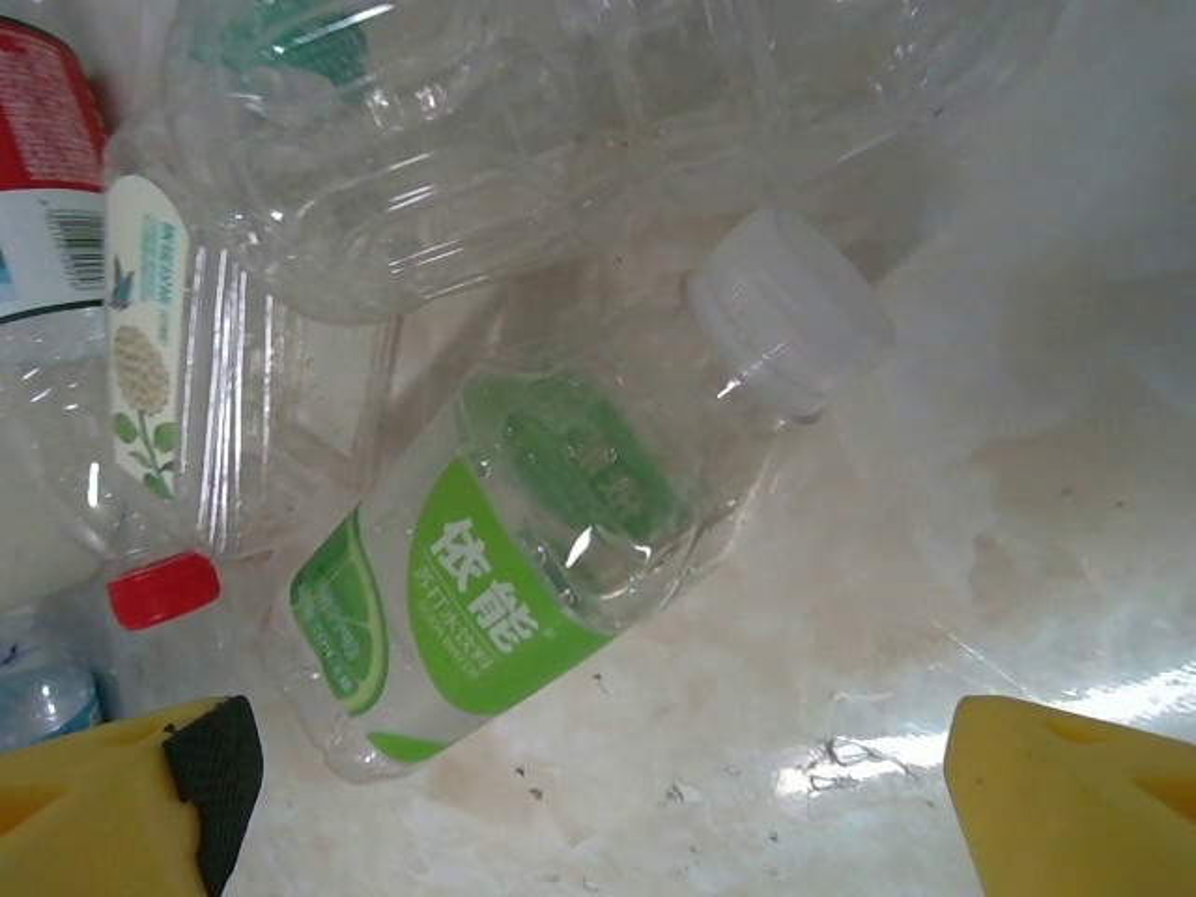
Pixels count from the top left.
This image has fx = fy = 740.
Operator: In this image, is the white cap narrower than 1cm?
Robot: nope
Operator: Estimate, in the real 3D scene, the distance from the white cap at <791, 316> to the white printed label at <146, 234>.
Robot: about 14.1cm
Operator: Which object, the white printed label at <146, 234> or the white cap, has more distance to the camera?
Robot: the white printed label
